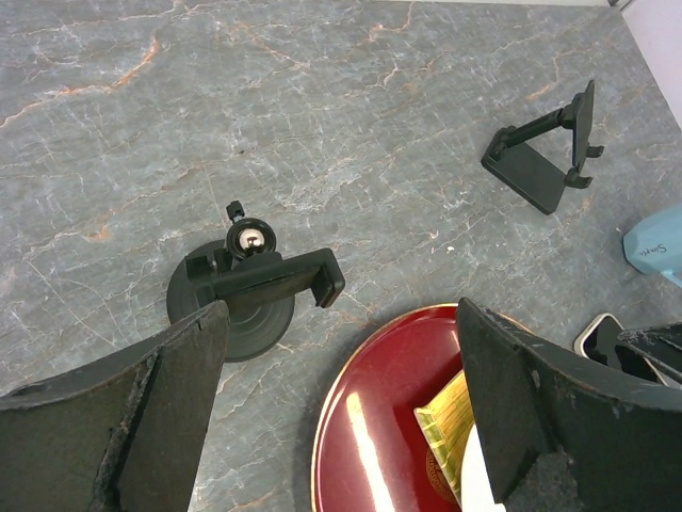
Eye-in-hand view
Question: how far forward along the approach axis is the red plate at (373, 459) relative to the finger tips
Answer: About 18 mm, forward only.

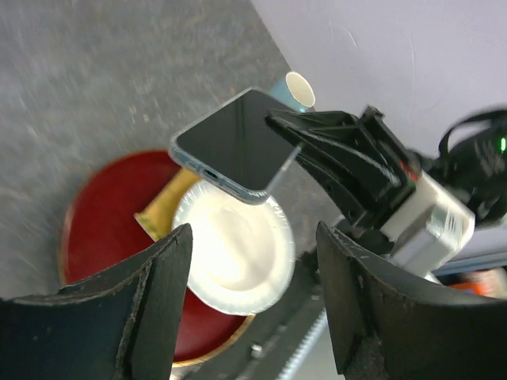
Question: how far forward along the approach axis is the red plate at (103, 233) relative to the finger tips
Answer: About 128 mm, forward only.

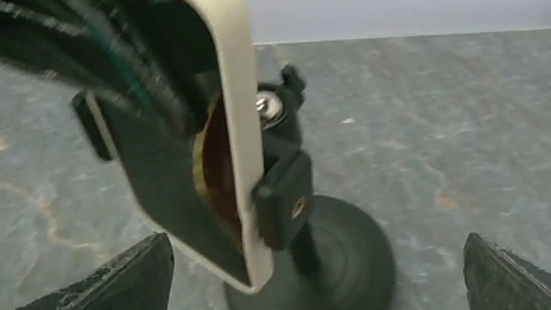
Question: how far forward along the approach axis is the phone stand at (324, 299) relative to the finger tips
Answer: About 81 mm, forward only.

